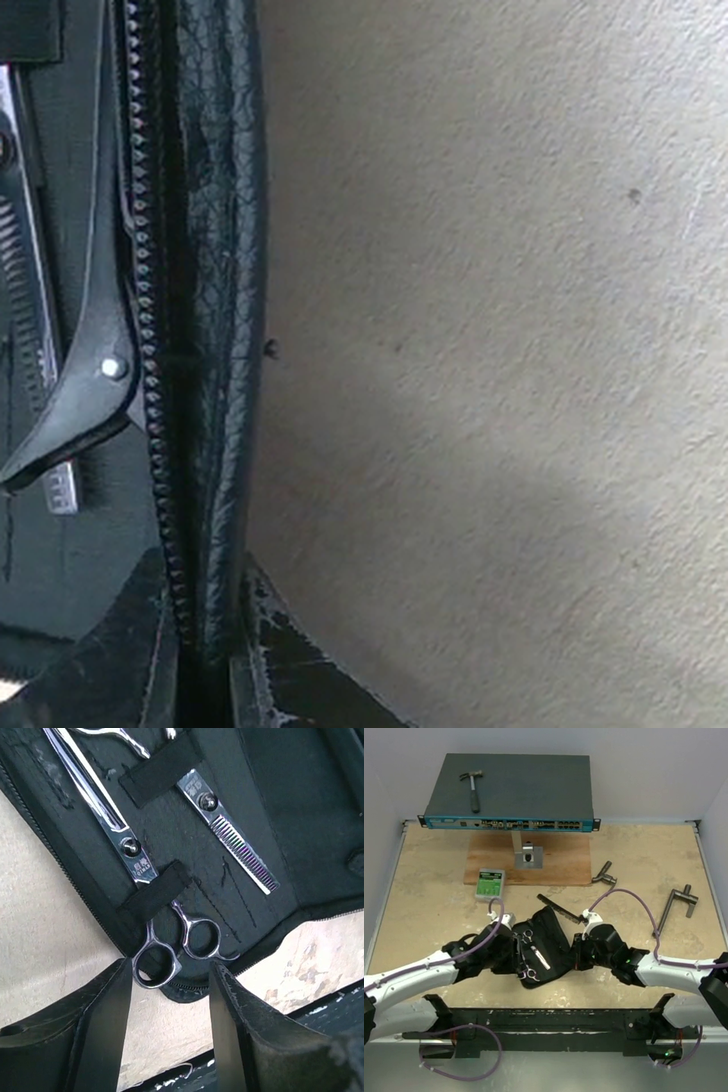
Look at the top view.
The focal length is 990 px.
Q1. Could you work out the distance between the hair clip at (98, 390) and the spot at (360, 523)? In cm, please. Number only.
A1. 5.0

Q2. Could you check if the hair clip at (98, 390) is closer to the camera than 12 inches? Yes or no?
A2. yes

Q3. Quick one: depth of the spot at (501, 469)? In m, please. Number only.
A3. 0.158

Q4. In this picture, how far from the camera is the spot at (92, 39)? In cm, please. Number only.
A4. 17.9

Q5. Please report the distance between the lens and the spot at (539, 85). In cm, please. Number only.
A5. 15.4

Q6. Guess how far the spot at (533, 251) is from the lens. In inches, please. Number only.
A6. 6.1

